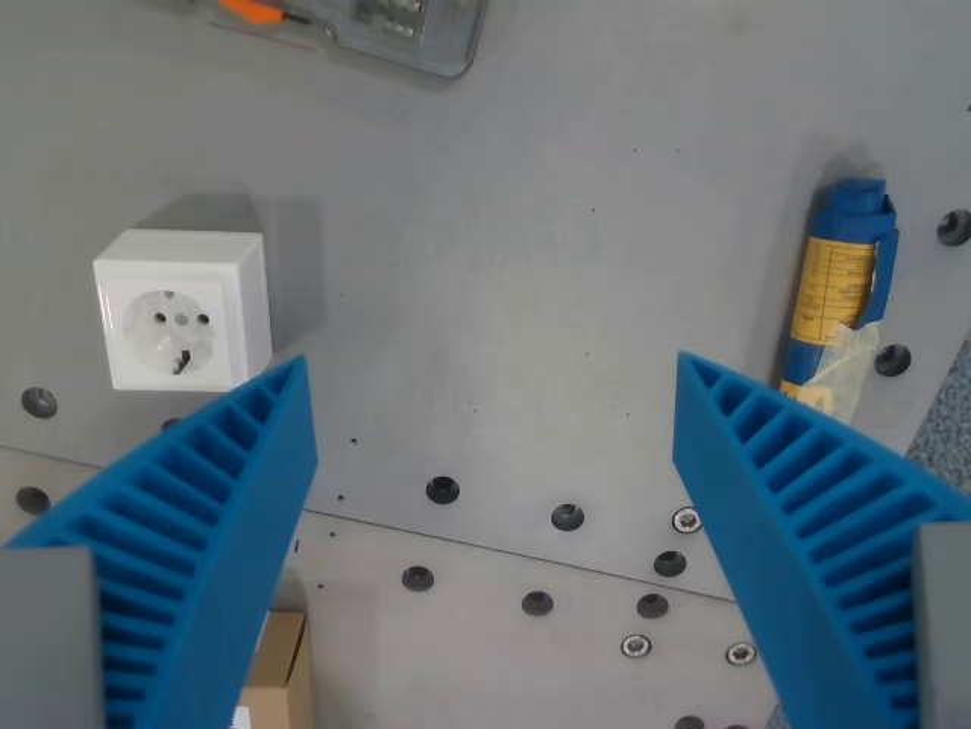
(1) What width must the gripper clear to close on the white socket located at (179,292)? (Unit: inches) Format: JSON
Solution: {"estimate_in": 2.8}
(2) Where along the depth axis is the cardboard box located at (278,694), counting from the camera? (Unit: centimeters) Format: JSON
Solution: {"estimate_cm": 47.4}
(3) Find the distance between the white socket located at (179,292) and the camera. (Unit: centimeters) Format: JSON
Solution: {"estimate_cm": 39.6}
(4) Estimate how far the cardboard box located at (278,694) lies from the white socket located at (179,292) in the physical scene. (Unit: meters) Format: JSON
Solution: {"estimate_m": 0.216}
